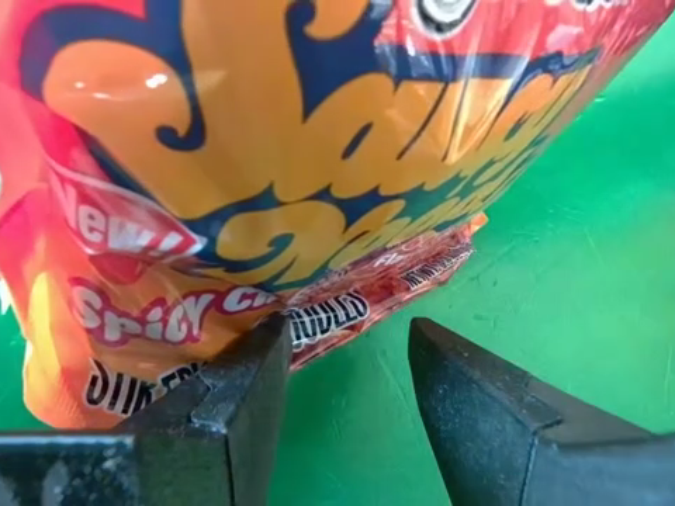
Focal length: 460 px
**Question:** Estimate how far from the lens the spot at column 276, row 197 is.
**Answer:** 5.9cm

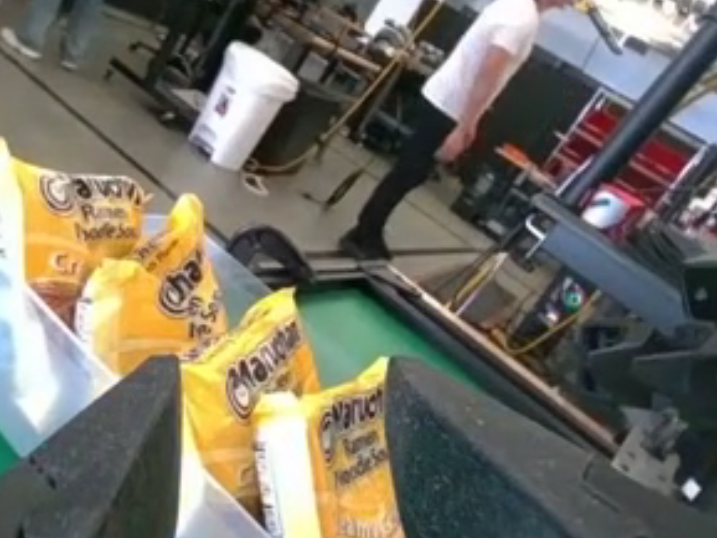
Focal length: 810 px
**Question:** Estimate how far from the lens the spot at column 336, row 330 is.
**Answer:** 70.7cm

